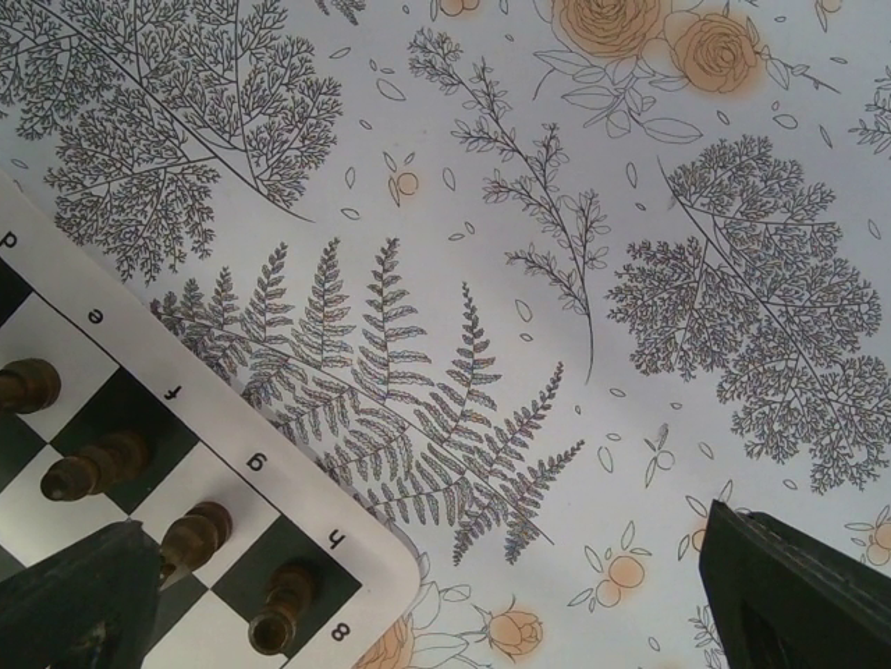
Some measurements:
gripper advance to level with the floral cloth near (x=673, y=279) (inches) = 5.0
the floral cloth near (x=673, y=279) side relative to gripper (left/right) = right
